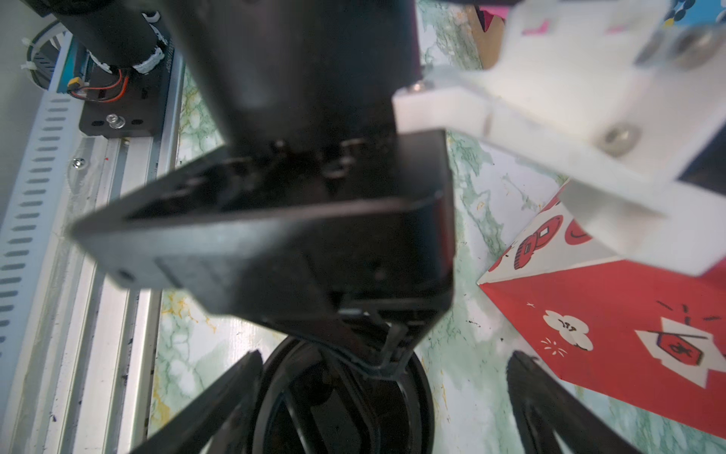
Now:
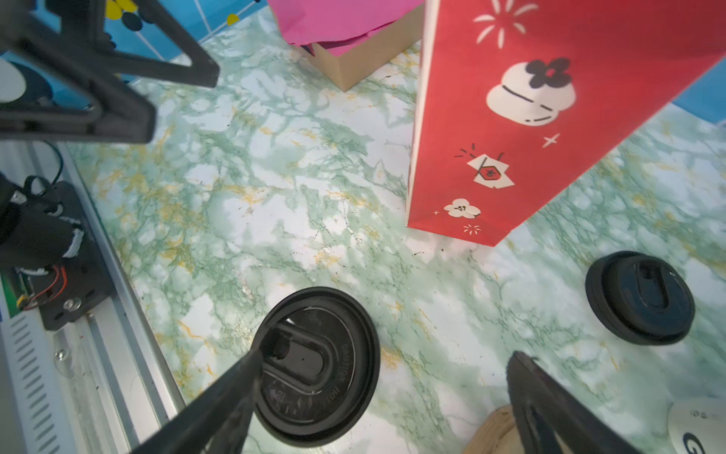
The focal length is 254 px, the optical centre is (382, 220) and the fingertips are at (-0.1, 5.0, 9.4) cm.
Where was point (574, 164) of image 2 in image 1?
out of view
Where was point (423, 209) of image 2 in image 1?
[519, 291]
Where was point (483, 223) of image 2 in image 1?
[578, 357]
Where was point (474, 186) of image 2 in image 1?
[627, 334]
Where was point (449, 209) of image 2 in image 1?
[551, 315]
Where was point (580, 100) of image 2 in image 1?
out of view
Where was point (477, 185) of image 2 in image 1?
[633, 337]
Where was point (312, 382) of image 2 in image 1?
out of view
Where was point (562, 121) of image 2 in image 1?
out of view
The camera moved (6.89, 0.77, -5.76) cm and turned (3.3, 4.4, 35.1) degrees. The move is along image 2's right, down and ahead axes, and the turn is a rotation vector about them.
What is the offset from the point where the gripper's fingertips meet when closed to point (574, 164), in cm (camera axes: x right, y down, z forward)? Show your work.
In image 1: out of view, so can't triangulate
Estimated depth ≈ 15.9 cm
Right of the camera ≈ 11.9 cm
Down from the camera ≈ -3.3 cm
Offset = (right, down, depth) - fingertips = (11.9, -3.3, 15.9) - (-0.1, 5.0, 9.4) = (12.0, -8.3, 6.5) cm
Would the fingertips close on that exact spot? no
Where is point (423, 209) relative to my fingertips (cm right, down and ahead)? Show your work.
In image 1: (519, 291)
Lens distortion: small
With the camera's turn undone = (519, 291) rotated by (-3.3, -4.4, -35.1) degrees = (516, 219)
Parallax in x = 516 - 423 = 93 px
Pixels from centre = 516 - 382 = 134 px
Depth = (focal length × move right - pixels from centre × move ahead) / parallax = (254 × 6.89 - 134 × (-5.76)) / 93 = (1750.06 - (-771.84)) / 93 = 2521.9 / 93 = 27.1 cm
Right of the camera = (x - centre x) × depth / focal length = (423 - 382) × 27.1 / 254 = 4.4 cm
Down from the camera = (y - centre y) × depth / focal length = (209 - 220) × 27.1 / 254 = -1.2 cm
Offset = (right, down, depth) - fingertips = (4.4, -1.2, 27.1) - (-0.1, 5.0, 9.4) = (4.5, -6.2, 17.7) cm
Would the fingertips close on that exact spot? no
